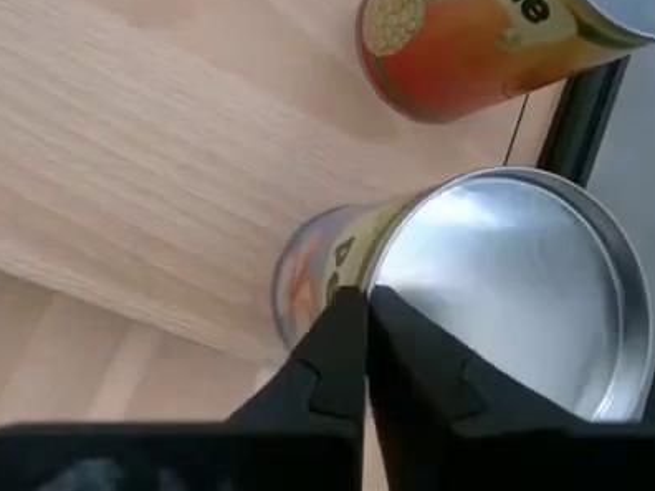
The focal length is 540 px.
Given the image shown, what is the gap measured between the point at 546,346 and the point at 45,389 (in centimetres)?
18.6

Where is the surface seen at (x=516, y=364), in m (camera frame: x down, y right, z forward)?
(0.028, 0.044, 0.128)

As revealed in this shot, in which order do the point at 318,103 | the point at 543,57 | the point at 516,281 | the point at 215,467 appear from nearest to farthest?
1. the point at 215,467
2. the point at 516,281
3. the point at 543,57
4. the point at 318,103

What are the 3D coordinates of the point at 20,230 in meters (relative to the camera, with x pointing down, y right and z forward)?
(-0.005, -0.098, 0.169)

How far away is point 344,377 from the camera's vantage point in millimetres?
71

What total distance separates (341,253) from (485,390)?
69mm

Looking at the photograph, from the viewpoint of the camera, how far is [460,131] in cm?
23.1

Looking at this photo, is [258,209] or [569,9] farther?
[258,209]

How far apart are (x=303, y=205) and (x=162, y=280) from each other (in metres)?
0.06

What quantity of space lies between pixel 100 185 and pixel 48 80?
1.50 inches

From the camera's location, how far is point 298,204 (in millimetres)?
204

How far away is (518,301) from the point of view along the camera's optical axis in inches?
5.04

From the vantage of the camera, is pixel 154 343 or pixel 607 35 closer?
pixel 607 35

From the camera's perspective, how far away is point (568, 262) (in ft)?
0.43

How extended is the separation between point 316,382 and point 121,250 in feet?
0.43

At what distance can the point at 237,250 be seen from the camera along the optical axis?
0.640ft

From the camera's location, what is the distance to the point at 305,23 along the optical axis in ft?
0.68

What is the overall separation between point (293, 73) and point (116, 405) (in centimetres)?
15.2

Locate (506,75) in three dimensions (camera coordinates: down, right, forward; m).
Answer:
(-0.053, 0.055, 0.167)

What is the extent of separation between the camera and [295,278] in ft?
0.57

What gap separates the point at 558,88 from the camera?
0.908ft

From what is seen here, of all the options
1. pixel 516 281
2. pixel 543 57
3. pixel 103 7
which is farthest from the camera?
pixel 103 7

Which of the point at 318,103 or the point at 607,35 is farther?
the point at 318,103
